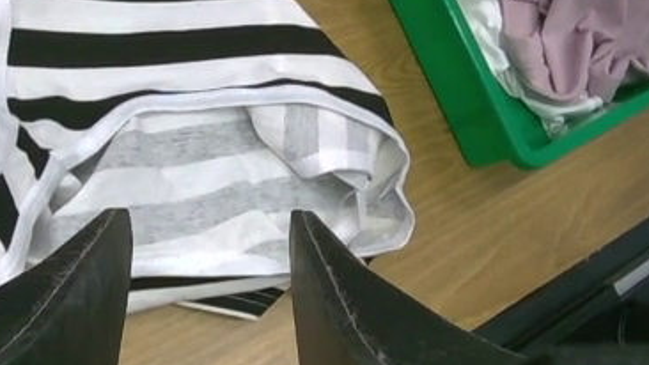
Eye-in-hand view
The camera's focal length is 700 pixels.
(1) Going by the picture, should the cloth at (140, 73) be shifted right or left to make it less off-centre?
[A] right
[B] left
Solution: A
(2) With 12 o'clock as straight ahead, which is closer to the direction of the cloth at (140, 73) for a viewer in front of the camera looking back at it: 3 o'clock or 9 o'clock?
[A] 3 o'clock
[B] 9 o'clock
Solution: A
